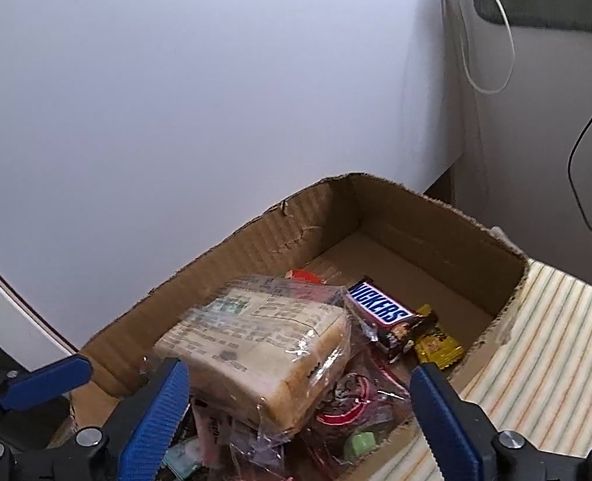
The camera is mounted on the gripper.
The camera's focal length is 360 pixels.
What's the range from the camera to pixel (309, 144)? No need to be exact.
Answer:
35 centimetres
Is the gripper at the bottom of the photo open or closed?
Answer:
The gripper is open, with its two fingers spread apart.
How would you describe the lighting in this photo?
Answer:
The lighting is rather dim and soft, with shadows inside the box.
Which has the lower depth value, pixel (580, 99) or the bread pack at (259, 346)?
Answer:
The bread pack at (259, 346)
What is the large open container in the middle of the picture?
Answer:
A cardboard box
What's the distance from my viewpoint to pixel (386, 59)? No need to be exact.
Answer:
38 centimetres
